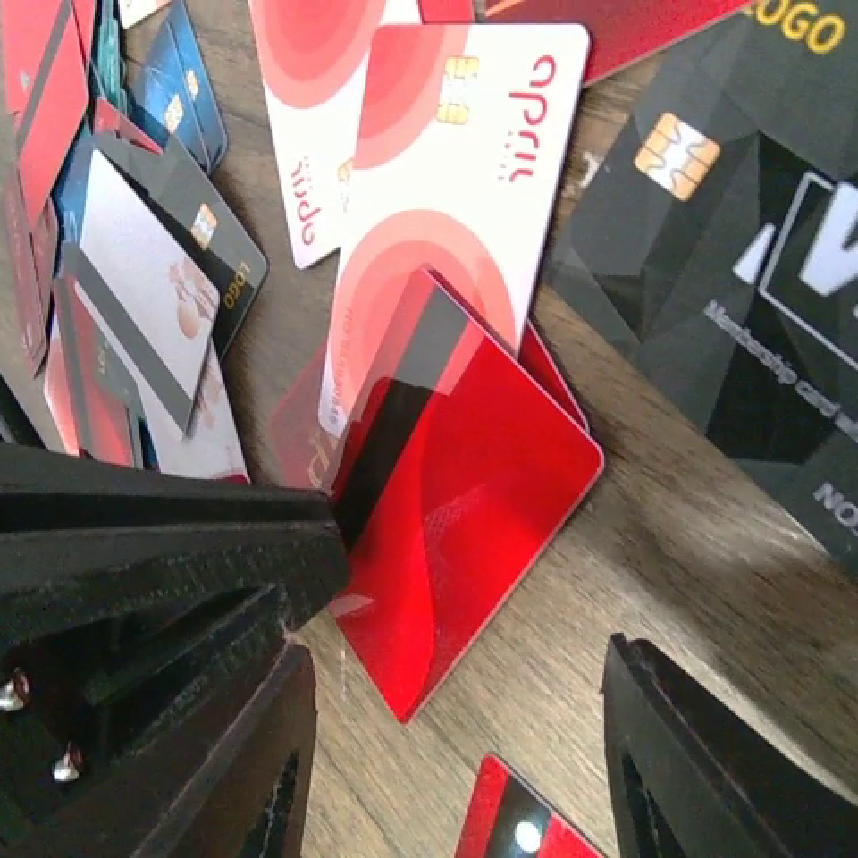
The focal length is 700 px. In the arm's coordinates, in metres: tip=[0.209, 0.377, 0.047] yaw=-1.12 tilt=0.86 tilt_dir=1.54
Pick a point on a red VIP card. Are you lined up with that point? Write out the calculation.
Red VIP card: pixel (512, 821)
Where the gripper would land if lowered straight down: (594, 624)
Error right in the picture ≈ -0.019 m
Error up in the picture ≈ -0.045 m
Picture right, in the arm's axes = (cos(yaw), sin(yaw)) = (cos(-1.12), sin(-1.12)) = (0.436, -0.900)
Picture up, in the arm's axes = (-sin(yaw), cos(yaw)) = (0.900, 0.436)
Move = error right * picture right + error up * picture up = -0.019 * (0.436, -0.900) + (-0.045) * (0.900, 0.436) = (-0.049, -0.003) m
New position = tip + move = (0.209, 0.377) + (-0.049, -0.003) = (0.160, 0.374) m
Length of the move = sqrt((-0.049)^2 + (-0.003)^2) = 0.049 m
Lined up (within 0.02 m)? 0.049 >= 0.02, so no
